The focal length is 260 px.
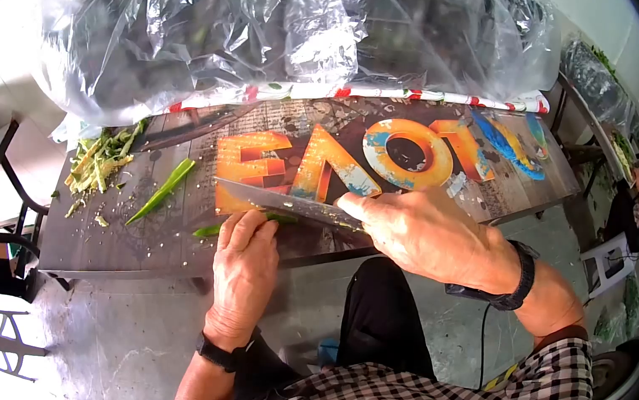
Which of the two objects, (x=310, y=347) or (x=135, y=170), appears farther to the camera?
(x=310, y=347)

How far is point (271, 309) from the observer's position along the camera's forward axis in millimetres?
902

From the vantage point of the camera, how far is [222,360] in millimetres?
230

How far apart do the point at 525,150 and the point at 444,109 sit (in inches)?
8.68

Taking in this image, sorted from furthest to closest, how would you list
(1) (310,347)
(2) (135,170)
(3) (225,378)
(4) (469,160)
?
1. (1) (310,347)
2. (4) (469,160)
3. (2) (135,170)
4. (3) (225,378)

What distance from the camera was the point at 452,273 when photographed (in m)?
0.180

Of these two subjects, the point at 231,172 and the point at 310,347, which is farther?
the point at 310,347

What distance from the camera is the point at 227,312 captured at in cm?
24.4

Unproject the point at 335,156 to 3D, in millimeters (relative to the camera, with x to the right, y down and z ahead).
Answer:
(24, -63, 369)

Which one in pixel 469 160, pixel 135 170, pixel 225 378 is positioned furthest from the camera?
pixel 469 160

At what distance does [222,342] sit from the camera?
23.3 centimetres

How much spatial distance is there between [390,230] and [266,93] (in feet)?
1.053

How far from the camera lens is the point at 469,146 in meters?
0.403

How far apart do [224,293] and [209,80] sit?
322 millimetres

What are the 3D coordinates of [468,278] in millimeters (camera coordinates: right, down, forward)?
(122, 62, 177)

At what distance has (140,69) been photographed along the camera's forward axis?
0.367 metres

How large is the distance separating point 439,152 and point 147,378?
130.7 centimetres

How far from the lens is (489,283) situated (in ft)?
0.561

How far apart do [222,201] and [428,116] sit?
0.381 meters

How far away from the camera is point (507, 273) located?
0.544 ft

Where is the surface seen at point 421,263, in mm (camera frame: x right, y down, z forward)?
(81, 49, 187)

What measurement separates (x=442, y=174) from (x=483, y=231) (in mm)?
198

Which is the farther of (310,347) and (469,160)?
(310,347)
